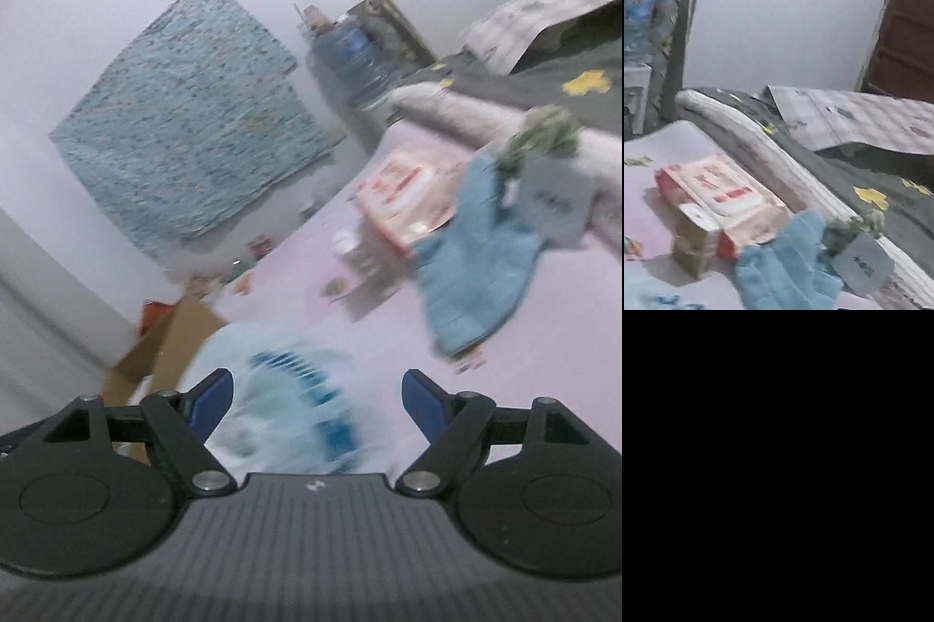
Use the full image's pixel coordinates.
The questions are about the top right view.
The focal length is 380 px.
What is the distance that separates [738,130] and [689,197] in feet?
0.742

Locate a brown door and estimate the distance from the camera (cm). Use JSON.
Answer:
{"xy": [927, 15], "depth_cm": 251.6}

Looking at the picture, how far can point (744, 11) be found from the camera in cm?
202.9

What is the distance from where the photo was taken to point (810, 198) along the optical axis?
1.826ft

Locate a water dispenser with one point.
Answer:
(624, 61)

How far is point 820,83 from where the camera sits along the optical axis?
270.2 centimetres

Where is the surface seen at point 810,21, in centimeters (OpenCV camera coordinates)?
(22.0, -88.6, 237.9)

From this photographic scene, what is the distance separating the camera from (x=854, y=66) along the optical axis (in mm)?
2873

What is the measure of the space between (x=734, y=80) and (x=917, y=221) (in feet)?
5.756

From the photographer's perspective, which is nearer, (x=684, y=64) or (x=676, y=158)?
(x=676, y=158)

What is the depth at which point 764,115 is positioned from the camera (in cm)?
79.1

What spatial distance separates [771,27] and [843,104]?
1.449 meters

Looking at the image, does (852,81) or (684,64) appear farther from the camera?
(852,81)

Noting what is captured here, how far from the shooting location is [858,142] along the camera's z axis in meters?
0.771

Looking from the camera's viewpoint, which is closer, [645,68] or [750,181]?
[750,181]

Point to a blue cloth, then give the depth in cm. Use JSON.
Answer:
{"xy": [785, 279], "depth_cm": 41.8}

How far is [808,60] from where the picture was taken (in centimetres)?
252.9

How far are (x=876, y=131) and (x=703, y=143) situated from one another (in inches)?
14.94

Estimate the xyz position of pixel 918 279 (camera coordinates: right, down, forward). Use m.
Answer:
(0.188, 0.156, 0.457)

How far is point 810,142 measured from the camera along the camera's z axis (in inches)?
29.20
